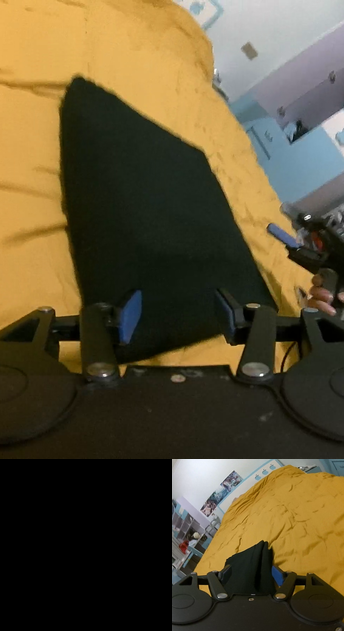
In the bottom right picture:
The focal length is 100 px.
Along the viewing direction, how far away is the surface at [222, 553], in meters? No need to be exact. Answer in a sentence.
In camera coordinates, the surface at [222, 553] has a depth of 0.68 m.
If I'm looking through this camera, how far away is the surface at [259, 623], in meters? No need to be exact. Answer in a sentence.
Along the camera's viewing axis, the surface at [259, 623] is 0.04 m out.
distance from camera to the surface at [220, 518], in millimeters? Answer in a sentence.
The depth of the surface at [220, 518] is 2092 mm.
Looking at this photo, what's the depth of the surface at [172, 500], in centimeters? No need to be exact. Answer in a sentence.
The estimated depth of the surface at [172, 500] from the camera is 170 cm.
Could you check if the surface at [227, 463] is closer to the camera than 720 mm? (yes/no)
No
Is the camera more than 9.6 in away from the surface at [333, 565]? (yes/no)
No
